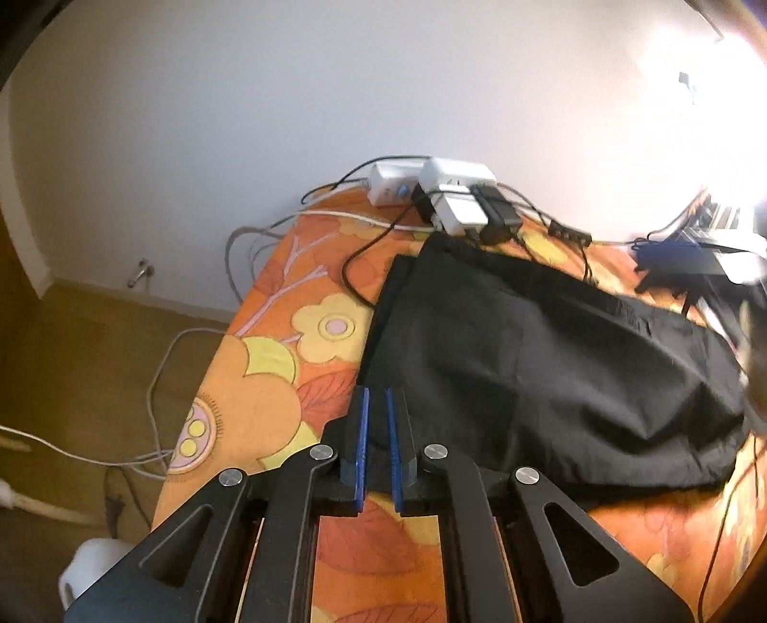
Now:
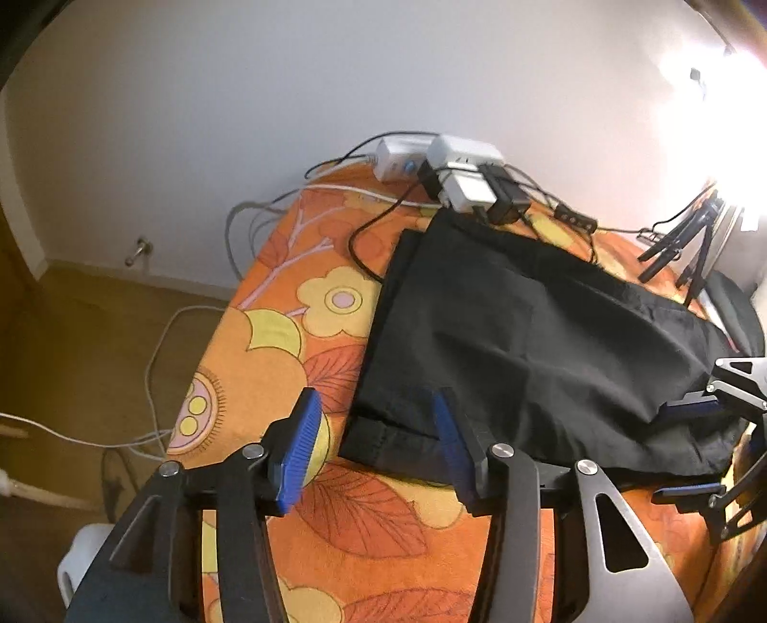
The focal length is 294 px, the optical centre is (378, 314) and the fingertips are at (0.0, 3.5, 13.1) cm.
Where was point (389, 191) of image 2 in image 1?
[382, 216]
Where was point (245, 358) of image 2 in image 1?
[242, 383]
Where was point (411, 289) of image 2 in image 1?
[402, 314]
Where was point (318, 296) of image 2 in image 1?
[312, 323]
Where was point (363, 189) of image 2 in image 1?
[357, 214]
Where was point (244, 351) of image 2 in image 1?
[241, 376]
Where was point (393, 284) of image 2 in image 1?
[385, 310]
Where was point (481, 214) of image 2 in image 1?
[473, 236]
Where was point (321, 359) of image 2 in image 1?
[315, 384]
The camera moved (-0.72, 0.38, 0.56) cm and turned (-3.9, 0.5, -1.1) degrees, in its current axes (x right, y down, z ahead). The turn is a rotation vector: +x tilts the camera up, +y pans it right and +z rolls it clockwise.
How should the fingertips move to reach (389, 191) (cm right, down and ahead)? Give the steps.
In image 1: (382, 216)
Lens distortion: small
With the camera's turn undone = (382, 216) rotated by (3.9, -0.5, 1.1) degrees = (382, 193)
Parallax in x = 382 - 389 = -7 px, too small to triangulate
Estimated depth: about 30.2 cm
Right of the camera: about 1.2 cm
Down from the camera: about -13.4 cm
Offset = (right, down, depth) - fingertips = (1.2, -13.4, 30.2) - (0.0, 3.5, 13.1) = (1.2, -16.9, 17.1) cm
Would closing now pinch that exact spot? no
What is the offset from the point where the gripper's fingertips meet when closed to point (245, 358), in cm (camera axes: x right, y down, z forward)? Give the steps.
In image 1: (242, 383)
Lens distortion: small
With the camera's turn undone = (242, 383) rotated by (3.9, -0.5, 1.1) degrees = (240, 360)
Parallax in x = 240 - 245 = -5 px, too small to triangulate
Estimated depth: about 15.7 cm
Right of the camera: about -7.7 cm
Down from the camera: about 2.5 cm
Offset = (right, down, depth) - fingertips = (-7.7, 2.5, 15.7) - (0.0, 3.5, 13.1) = (-7.7, -1.0, 2.6) cm
Would closing now pinch that exact spot? no
